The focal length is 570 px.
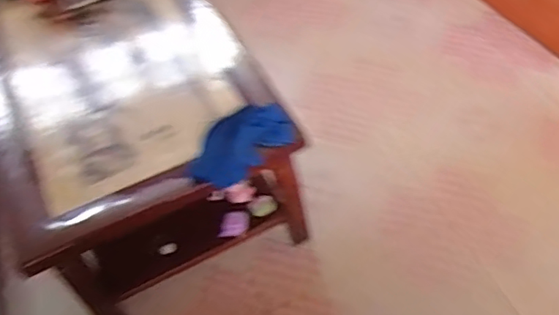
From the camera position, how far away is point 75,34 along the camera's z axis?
4.995 feet

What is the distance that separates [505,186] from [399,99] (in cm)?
46.4

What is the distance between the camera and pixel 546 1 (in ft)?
5.93

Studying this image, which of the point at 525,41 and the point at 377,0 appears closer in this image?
the point at 525,41

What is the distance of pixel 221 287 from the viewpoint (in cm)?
155.2

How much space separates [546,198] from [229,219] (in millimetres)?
920

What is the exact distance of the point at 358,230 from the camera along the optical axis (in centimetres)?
156.0

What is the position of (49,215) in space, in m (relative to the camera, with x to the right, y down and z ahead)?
(-0.437, 0.111, 1.152)

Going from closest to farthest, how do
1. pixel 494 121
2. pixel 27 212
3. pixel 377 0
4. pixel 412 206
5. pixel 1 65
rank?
pixel 27 212, pixel 1 65, pixel 412 206, pixel 494 121, pixel 377 0

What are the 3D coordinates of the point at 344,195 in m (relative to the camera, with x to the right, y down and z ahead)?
(0.187, 0.109, 1.611)

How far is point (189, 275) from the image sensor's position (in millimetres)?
1555

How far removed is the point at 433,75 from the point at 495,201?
0.52m

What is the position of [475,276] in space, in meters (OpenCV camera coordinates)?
(0.523, 0.317, 1.481)

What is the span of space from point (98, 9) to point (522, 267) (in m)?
1.33

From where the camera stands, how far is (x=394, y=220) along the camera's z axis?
1.59m

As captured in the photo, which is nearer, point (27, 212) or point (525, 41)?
point (27, 212)

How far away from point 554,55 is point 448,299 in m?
0.96

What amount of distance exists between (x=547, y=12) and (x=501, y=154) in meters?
0.53

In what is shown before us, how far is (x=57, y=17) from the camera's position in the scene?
153.8 centimetres

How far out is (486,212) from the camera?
1.61m

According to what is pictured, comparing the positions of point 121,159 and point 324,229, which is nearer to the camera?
point 121,159

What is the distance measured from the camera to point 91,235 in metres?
1.17

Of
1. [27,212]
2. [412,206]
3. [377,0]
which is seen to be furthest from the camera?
[377,0]
